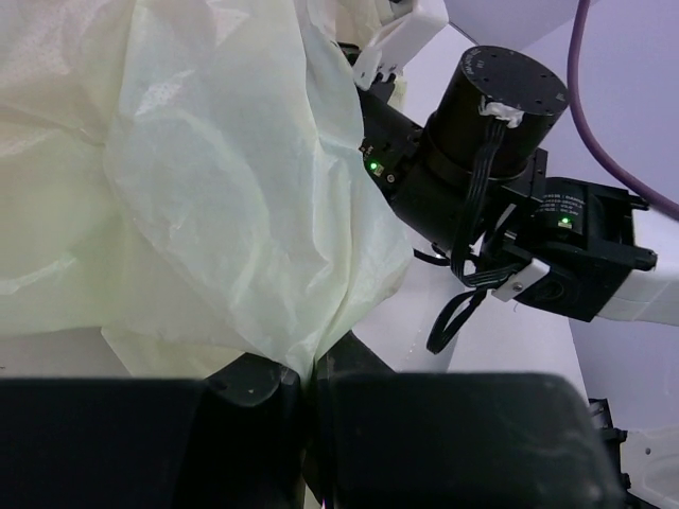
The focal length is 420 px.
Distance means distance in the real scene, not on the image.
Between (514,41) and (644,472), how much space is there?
0.810 meters

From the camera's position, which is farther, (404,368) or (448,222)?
(404,368)

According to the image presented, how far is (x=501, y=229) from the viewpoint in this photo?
236mm

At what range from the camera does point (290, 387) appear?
0.244ft

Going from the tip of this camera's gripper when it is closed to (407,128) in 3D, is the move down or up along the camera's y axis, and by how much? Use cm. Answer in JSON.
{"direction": "up", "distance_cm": 9.6}

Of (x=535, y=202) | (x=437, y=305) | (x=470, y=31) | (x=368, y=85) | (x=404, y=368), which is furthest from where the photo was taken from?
(x=470, y=31)

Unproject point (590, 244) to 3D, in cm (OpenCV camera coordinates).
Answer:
(13.8, -0.9, 22.2)

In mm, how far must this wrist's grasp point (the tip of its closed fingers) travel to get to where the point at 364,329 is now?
252

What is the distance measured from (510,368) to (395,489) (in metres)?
0.607

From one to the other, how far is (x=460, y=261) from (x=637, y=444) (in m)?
0.350

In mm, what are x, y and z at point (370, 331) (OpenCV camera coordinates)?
(35, 67, 399)

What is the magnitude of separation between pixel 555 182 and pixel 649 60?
683 mm

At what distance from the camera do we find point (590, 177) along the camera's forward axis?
2.542 ft

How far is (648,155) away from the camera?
0.706 metres

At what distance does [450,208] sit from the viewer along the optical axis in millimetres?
237

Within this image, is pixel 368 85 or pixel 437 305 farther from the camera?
pixel 437 305

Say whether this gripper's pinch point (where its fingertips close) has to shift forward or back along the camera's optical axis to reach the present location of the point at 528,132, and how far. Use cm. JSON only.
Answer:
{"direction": "forward", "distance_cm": 4.4}

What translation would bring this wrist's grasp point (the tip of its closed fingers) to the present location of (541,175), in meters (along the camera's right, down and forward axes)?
(0.120, -0.064, 0.078)

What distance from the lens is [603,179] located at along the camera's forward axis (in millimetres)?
757

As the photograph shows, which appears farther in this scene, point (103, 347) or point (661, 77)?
point (661, 77)

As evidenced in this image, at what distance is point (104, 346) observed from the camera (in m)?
0.261

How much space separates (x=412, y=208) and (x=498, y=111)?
77mm

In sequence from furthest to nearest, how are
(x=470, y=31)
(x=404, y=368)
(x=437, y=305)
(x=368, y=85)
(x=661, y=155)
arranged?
(x=470, y=31) > (x=661, y=155) > (x=437, y=305) > (x=404, y=368) > (x=368, y=85)

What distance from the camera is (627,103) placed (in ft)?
2.405

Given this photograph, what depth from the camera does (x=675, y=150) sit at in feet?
2.225

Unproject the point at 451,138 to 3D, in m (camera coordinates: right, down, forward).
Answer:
(0.059, -0.063, 0.211)

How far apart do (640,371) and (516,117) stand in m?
0.727
